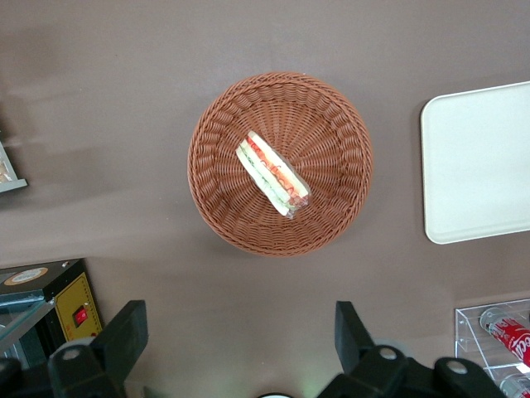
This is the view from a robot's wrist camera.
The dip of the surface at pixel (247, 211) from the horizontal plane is 1°.
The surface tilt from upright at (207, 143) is 28°.
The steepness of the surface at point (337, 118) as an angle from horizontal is 63°.
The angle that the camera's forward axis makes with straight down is 14°.
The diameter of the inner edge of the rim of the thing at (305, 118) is 27 cm.
